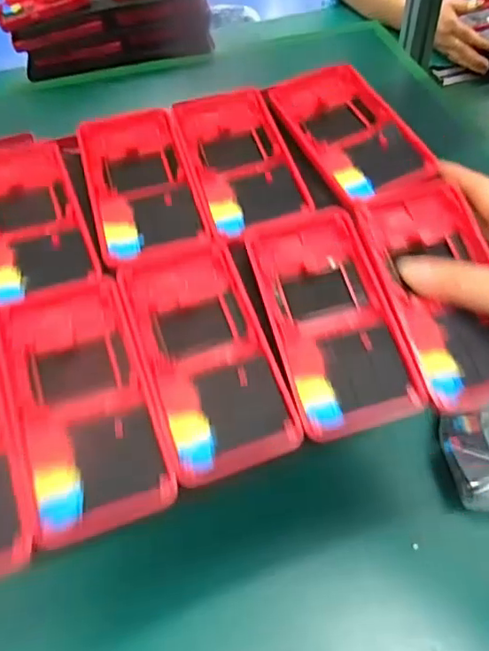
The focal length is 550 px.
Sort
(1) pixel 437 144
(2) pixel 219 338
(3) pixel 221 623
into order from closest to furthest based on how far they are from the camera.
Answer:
(2) pixel 219 338 → (3) pixel 221 623 → (1) pixel 437 144

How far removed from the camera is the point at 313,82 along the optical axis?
0.385 meters

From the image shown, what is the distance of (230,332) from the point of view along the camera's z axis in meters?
0.295

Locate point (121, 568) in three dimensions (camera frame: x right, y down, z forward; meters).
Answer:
(-0.136, 0.271, 0.617)

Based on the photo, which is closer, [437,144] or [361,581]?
[361,581]

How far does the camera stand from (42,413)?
0.268m

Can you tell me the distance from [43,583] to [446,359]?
1.605 ft

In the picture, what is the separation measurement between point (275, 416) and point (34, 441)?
11.0cm

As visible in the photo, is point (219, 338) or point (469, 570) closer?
point (219, 338)

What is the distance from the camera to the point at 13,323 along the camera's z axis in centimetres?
28.9

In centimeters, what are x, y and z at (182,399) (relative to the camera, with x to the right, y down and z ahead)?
(-3.0, 3.6, 26.9)

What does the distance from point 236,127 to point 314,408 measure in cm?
21.3

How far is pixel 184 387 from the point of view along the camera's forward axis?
27.2 centimetres

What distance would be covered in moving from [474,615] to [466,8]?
94.7 centimetres

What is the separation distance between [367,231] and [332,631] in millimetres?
547

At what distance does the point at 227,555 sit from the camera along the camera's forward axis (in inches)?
26.05

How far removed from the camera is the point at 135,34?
2.611ft

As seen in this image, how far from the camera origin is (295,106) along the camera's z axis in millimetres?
378

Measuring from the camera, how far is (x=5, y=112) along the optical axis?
30.37 inches

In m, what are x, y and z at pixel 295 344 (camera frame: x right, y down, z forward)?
(0.027, 0.010, 0.283)

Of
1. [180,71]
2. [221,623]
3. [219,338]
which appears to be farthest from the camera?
[180,71]

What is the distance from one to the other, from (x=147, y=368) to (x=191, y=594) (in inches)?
18.49
